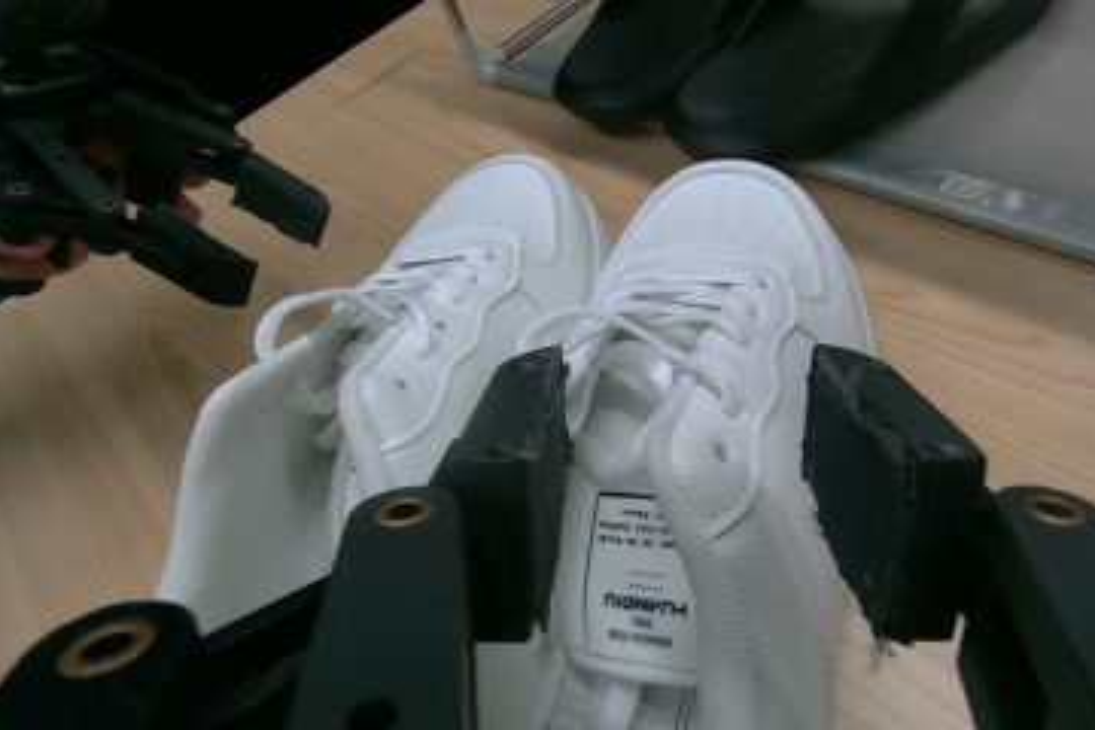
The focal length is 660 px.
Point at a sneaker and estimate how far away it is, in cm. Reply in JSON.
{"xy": [676, 299], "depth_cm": 19.2}
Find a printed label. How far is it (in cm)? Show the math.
Position in the image: (637, 582)
Edges: (640, 497), (640, 661)
Apparent size = 661 − 497 = 164 px
True size ≈ 4.0 cm
Distance from the camera = focal length × true size / apparent size = 660 × 4.0 / 164 = 16.1 cm
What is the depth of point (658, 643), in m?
0.16
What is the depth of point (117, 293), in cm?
40.3
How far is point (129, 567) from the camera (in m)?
0.27
